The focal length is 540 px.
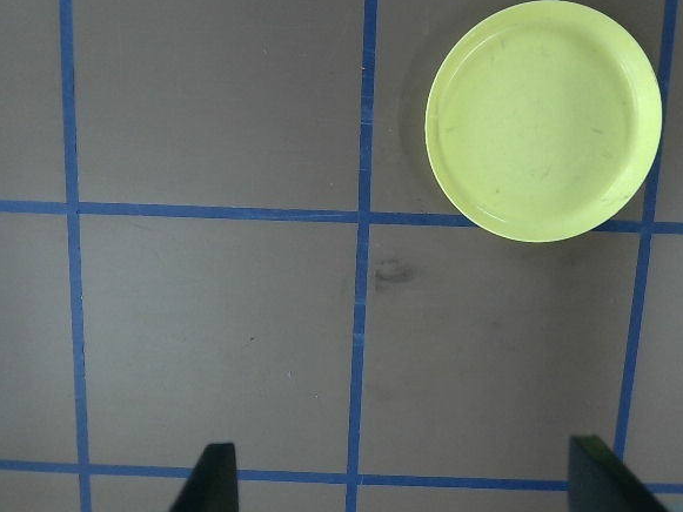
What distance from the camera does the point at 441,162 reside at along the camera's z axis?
437 millimetres

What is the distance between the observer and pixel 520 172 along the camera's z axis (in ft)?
1.446

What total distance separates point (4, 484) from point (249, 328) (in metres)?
0.278

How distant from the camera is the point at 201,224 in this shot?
0.462 m

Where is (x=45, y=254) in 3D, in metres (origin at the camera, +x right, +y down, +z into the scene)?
(-0.253, -0.002, 0.472)

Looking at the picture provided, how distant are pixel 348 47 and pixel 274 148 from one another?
10.0 centimetres

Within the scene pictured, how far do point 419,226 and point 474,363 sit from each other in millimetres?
132

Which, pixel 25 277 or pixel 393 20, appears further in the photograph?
pixel 25 277

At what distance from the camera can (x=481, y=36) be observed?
418mm

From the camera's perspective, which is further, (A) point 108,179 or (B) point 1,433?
(B) point 1,433

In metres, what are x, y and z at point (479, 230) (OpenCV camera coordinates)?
(0.116, -0.021, 0.454)

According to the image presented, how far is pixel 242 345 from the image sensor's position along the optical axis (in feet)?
1.576

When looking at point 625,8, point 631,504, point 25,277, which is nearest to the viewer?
point 631,504

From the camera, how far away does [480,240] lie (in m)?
0.455

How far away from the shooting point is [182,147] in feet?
1.482

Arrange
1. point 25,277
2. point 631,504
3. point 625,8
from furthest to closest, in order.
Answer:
point 25,277
point 625,8
point 631,504

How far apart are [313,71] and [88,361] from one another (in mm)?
318

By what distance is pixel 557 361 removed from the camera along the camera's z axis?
18.57 inches

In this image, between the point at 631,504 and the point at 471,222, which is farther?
the point at 471,222

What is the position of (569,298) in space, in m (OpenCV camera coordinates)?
(0.196, 0.037, 0.461)

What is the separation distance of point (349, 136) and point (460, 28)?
0.400 ft

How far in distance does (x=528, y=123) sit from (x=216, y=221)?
0.269 metres

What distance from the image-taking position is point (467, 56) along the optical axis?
42.3 centimetres
